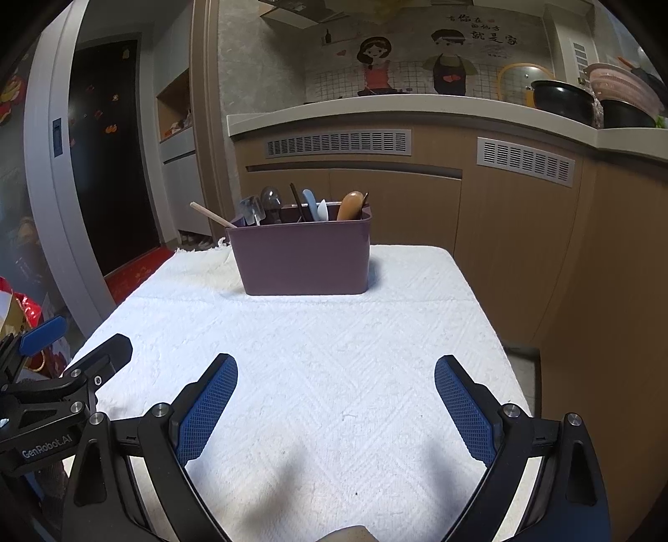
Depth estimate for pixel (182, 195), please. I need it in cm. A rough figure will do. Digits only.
174
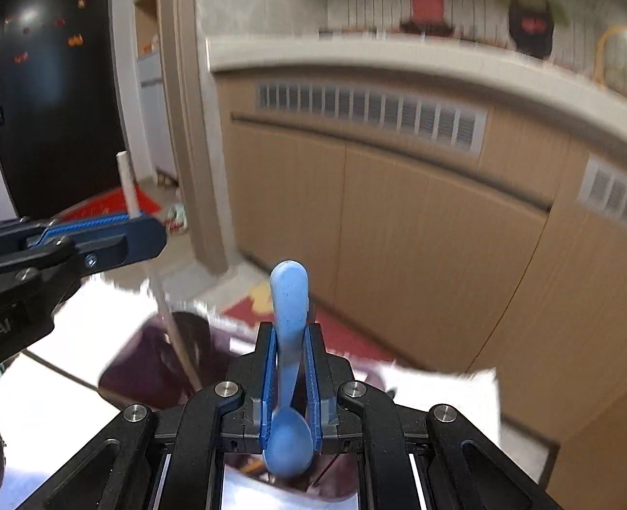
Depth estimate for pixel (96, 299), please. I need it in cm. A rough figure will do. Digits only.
35
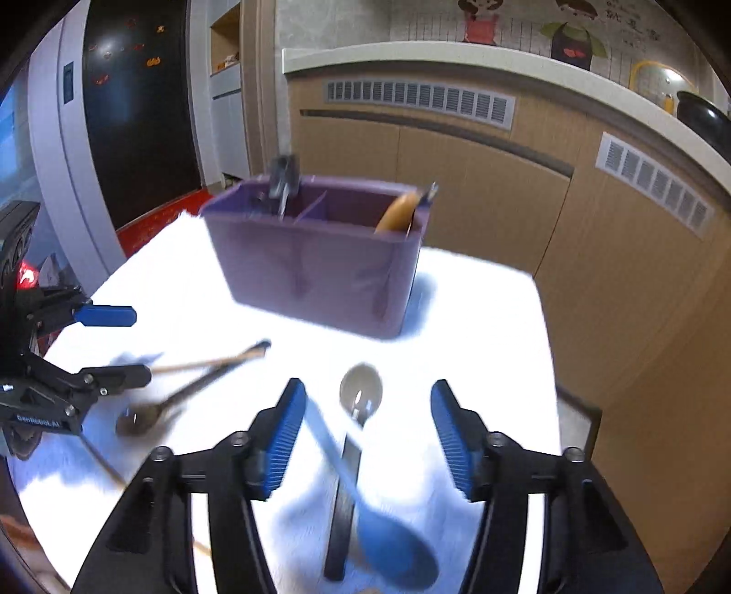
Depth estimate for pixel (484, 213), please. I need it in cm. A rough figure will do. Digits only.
60
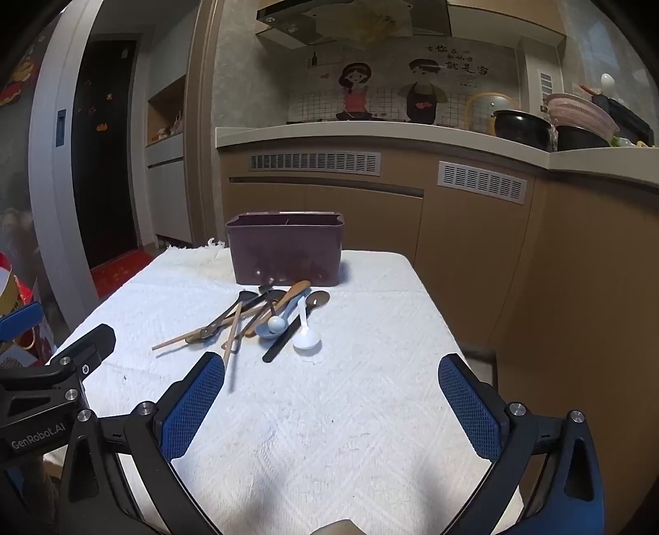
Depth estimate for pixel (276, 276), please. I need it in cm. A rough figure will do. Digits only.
41
